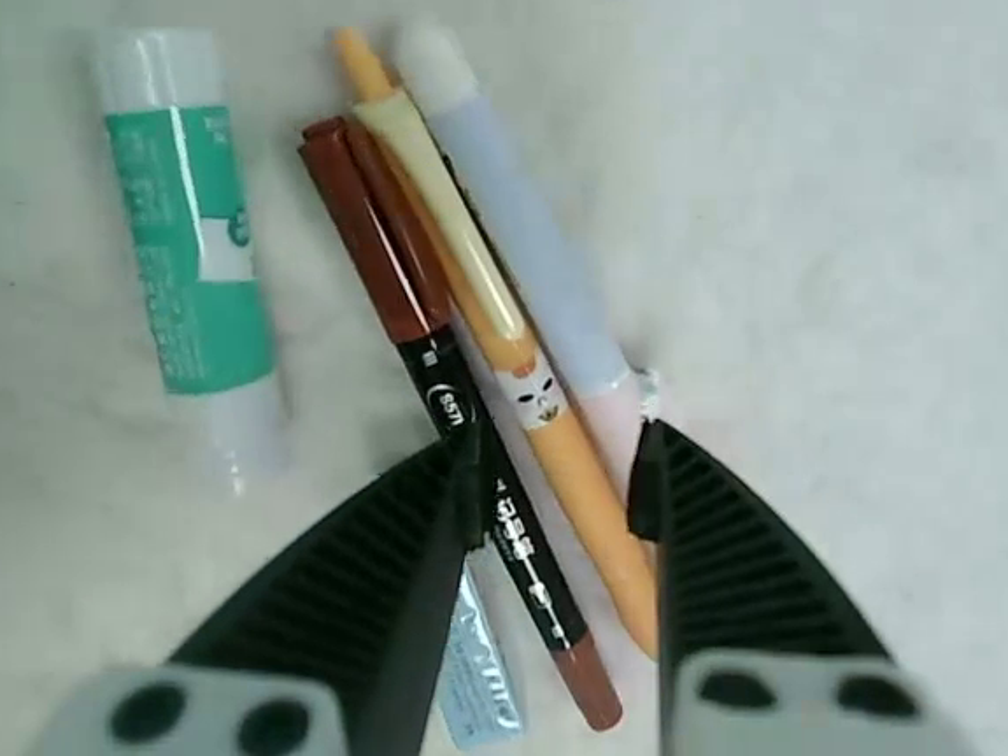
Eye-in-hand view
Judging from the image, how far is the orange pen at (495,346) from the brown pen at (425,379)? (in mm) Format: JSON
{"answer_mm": 15}
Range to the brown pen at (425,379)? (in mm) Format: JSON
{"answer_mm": 154}
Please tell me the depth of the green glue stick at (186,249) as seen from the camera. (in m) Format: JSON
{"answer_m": 0.137}
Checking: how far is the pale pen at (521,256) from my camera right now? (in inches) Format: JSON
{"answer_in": 6.1}
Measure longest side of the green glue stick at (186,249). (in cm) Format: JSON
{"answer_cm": 8.4}
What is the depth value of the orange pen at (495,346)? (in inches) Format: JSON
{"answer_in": 6.0}
